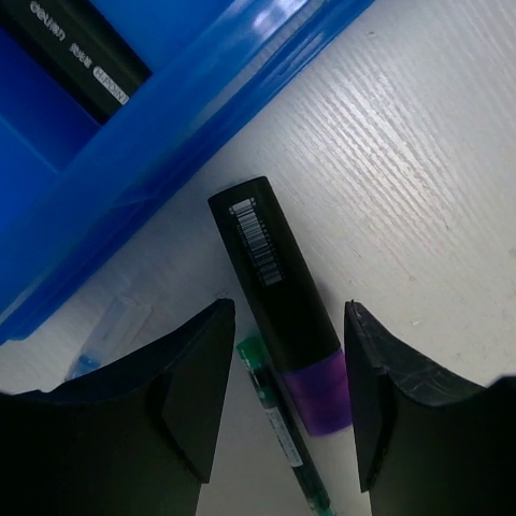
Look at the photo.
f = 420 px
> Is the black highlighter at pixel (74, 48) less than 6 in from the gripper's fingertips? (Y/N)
Y
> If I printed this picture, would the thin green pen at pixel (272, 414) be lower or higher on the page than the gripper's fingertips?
lower
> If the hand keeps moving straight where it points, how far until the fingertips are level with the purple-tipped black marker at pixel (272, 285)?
1.2 cm
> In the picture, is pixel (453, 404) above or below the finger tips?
below
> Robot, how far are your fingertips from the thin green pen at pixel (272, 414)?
5.5 cm
